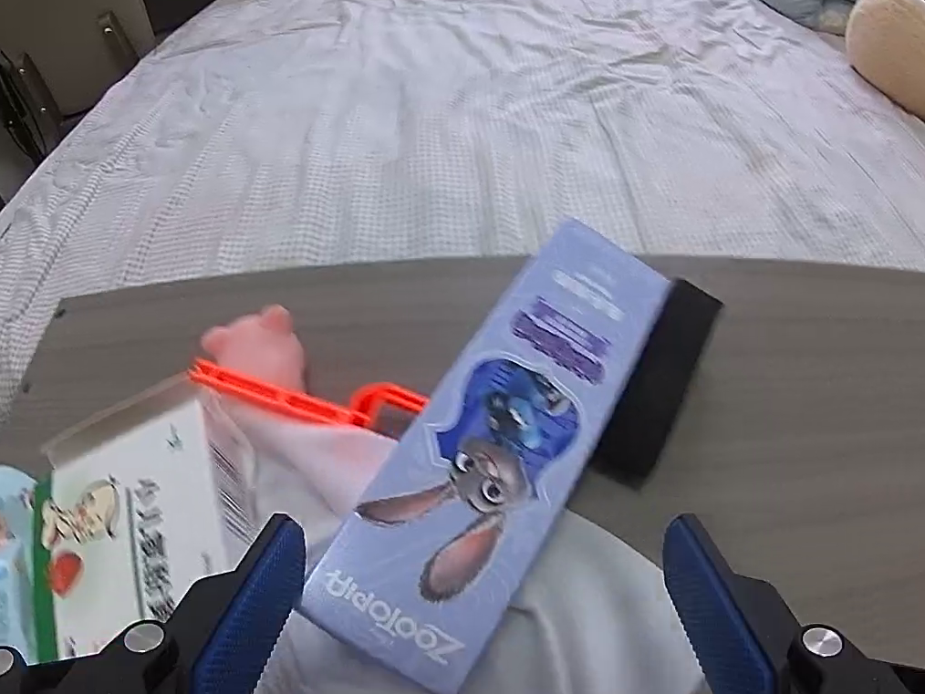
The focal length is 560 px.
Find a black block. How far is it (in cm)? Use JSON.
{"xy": [655, 381], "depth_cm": 16.8}
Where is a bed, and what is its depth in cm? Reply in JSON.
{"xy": [482, 117], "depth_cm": 48.6}
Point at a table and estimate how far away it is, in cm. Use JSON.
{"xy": [892, 481], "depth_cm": 16.7}
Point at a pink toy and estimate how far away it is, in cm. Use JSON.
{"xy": [258, 336], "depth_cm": 18.3}
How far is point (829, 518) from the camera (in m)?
0.162
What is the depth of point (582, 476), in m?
0.178
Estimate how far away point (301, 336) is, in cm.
21.7
